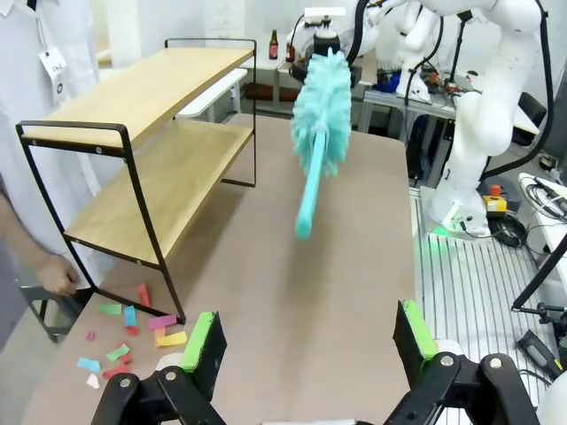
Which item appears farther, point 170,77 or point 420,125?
point 420,125

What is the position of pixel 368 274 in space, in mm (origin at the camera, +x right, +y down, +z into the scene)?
(158, 111, 614)

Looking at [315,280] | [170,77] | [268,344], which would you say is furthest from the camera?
[315,280]

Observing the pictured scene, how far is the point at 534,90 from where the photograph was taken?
2.623 m

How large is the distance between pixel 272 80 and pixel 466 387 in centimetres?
312.0

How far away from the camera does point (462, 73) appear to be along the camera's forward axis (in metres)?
2.278

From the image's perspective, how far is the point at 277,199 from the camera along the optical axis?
765mm

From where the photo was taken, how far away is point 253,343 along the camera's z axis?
496 mm

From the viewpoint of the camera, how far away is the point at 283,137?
986 millimetres

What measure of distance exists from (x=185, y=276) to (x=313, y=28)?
54.7cm

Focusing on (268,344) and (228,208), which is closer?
(268,344)

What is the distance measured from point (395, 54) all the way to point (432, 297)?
2501 mm

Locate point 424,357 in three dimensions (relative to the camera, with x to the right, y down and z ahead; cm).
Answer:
(4.8, 4.9, 9.9)

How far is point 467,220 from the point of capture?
89.2 cm

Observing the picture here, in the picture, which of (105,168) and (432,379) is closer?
(432,379)

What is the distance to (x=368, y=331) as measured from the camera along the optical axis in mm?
521

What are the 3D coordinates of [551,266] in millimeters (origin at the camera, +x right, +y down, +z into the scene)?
(535, 99, 494)

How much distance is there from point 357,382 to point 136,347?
1.194 feet

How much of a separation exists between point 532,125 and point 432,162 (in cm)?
77.3

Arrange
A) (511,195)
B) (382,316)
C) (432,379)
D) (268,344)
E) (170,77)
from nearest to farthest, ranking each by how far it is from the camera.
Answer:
1. (432,379)
2. (170,77)
3. (268,344)
4. (382,316)
5. (511,195)

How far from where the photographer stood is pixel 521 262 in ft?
2.726

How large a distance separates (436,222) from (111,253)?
2.900 ft

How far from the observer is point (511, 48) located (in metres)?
0.524
